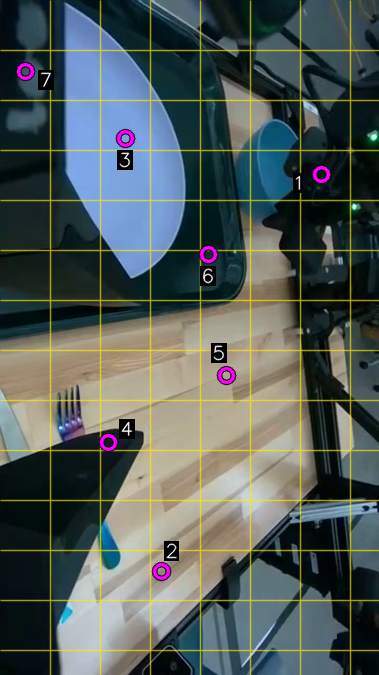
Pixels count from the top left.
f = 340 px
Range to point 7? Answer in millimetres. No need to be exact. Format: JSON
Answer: {"value_mm": 35}
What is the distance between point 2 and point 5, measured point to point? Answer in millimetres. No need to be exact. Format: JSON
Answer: {"value_mm": 255}
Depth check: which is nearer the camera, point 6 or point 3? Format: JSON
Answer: {"value": "point 3"}
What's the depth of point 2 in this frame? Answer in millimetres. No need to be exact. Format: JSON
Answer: {"value_mm": 398}
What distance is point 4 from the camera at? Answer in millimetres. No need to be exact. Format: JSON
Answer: {"value_mm": 95}
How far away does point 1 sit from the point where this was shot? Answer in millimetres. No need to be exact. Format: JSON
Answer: {"value_mm": 353}
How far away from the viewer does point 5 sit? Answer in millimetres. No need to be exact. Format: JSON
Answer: {"value_mm": 491}
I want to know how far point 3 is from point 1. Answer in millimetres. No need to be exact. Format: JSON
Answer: {"value_mm": 214}
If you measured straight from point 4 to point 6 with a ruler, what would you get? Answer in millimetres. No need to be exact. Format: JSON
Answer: {"value_mm": 409}
